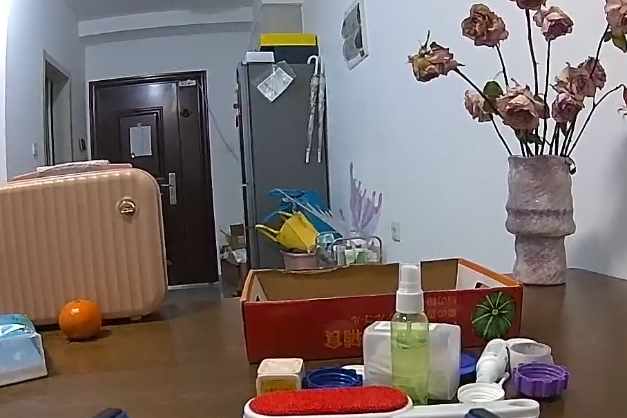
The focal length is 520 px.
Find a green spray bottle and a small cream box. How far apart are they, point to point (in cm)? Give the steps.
Green spray bottle: pixel (409, 343), depth ≈ 41.5 cm
Small cream box: pixel (280, 373), depth ≈ 45.7 cm
Gap in the image plane ≈ 11.1 cm
Depth gap = 45.7 - 41.5 = 4.2 cm
Total distance = √(gap in the image plane² + depth gap²) = √(11.1² + 4.2²) = 11.9 cm
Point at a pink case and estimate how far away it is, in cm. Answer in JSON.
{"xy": [71, 246], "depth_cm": 73.8}
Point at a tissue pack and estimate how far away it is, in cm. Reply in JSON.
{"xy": [2, 353], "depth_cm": 51.3}
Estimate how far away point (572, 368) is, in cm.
48.6
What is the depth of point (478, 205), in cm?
153.7
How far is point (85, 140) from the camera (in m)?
4.567
